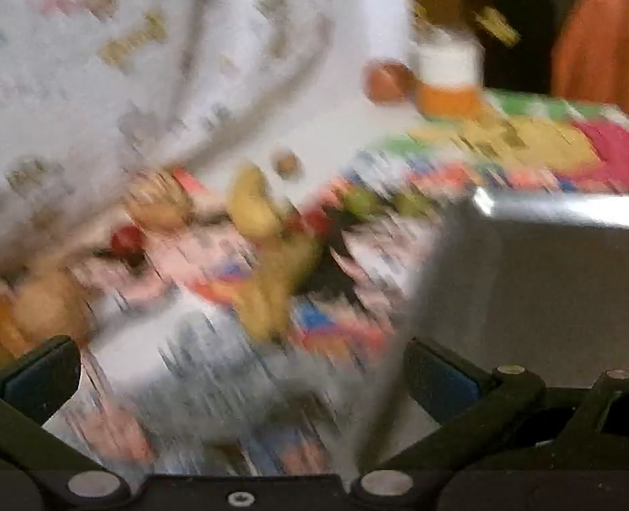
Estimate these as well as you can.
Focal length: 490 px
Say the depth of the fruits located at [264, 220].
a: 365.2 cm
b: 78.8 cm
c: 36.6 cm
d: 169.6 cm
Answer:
c
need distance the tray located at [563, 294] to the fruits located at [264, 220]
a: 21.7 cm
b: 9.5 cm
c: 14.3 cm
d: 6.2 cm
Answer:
a
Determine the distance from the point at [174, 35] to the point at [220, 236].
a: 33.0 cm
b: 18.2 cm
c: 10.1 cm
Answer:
b
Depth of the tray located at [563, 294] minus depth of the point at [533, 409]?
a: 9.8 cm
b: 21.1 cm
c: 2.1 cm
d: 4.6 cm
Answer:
b
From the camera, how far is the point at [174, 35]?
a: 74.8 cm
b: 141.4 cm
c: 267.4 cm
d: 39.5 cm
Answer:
d
